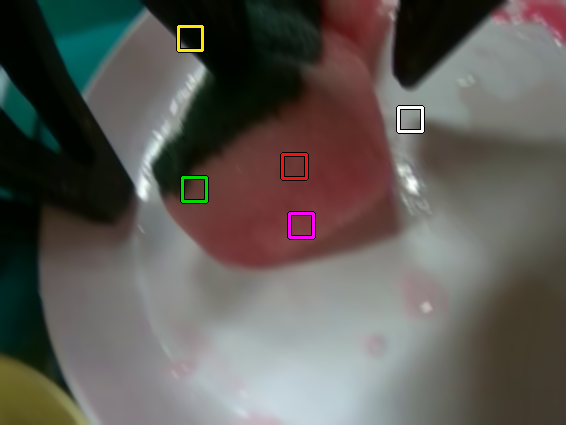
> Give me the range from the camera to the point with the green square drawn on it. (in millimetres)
96
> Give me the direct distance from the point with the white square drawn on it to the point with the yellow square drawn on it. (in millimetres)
57
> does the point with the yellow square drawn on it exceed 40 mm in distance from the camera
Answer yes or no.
yes
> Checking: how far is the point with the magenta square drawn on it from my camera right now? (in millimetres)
94
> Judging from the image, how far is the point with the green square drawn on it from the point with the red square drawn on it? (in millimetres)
23
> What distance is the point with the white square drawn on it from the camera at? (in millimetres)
105
